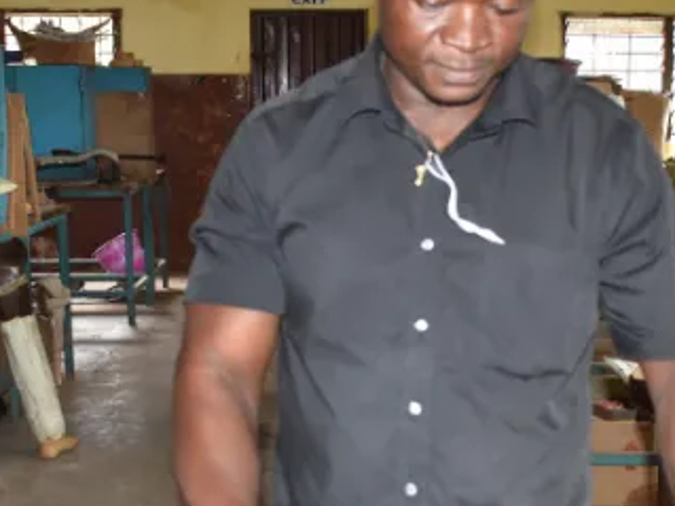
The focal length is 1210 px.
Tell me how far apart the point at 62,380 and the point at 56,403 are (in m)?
1.21

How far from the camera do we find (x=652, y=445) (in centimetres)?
419

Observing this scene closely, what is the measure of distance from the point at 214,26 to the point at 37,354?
5427 millimetres

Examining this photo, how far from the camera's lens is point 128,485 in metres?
4.56

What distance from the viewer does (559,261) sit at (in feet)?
4.17

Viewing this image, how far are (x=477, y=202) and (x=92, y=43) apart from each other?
7264 mm

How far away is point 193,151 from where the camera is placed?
999cm

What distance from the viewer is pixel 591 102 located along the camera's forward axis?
134cm

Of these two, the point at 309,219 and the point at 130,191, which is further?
the point at 130,191

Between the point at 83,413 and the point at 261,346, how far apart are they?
14.4 ft

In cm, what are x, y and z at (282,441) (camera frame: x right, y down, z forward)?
(-6, 22, 139)

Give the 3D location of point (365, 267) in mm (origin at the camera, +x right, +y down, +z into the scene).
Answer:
(30, 16, 1284)

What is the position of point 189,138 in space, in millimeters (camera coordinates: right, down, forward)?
(-1190, -918, 9943)

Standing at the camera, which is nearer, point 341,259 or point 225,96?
point 341,259

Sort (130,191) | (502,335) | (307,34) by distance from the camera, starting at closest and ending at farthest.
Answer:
1. (502,335)
2. (130,191)
3. (307,34)

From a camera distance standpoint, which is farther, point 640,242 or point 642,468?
point 642,468

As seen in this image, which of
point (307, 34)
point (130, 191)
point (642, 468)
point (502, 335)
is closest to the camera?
point (502, 335)

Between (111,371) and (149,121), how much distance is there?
2.71 meters

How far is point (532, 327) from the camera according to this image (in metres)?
1.27

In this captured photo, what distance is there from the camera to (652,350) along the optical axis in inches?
51.5

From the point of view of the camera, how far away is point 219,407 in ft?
4.30

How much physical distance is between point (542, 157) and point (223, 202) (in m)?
0.35

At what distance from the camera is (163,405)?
5.70m
